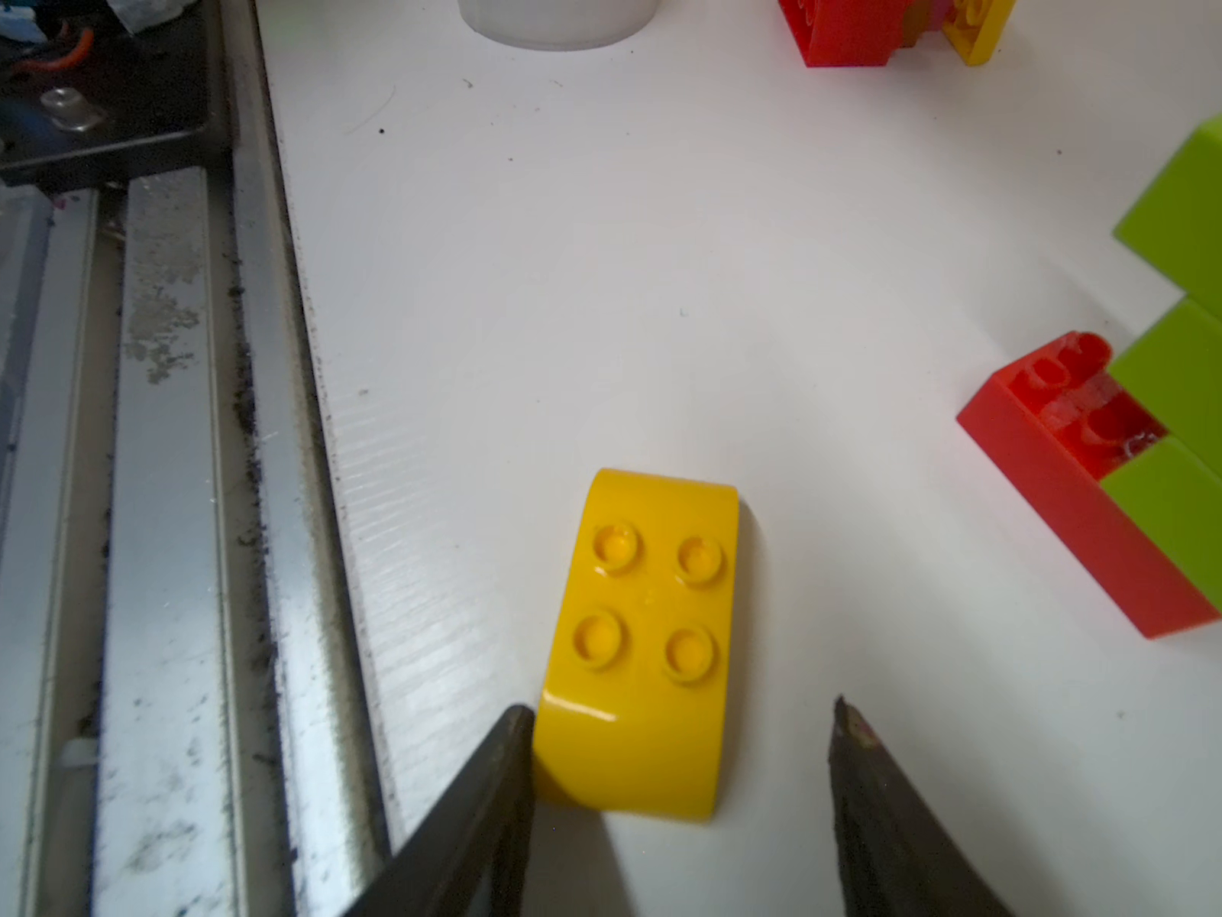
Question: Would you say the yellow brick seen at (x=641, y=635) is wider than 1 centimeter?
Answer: Yes

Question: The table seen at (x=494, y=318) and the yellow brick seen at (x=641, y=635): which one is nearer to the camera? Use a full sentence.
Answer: Of the table seen at (x=494, y=318) and the yellow brick seen at (x=641, y=635), the one in front from the camera's view is the yellow brick.

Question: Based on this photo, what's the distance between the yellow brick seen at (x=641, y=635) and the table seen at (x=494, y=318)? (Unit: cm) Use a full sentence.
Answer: The yellow brick seen at (x=641, y=635) and the table seen at (x=494, y=318) sit about 10.2 centimeters from each other.

